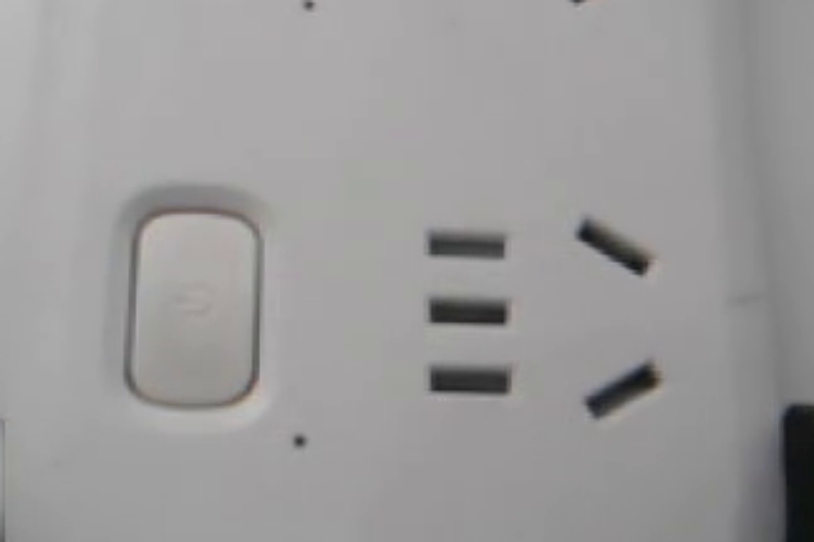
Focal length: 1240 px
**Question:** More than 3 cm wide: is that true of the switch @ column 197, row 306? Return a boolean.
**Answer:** False

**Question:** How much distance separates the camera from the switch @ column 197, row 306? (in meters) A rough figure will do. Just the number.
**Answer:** 0.11

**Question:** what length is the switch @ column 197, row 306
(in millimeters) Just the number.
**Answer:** 17

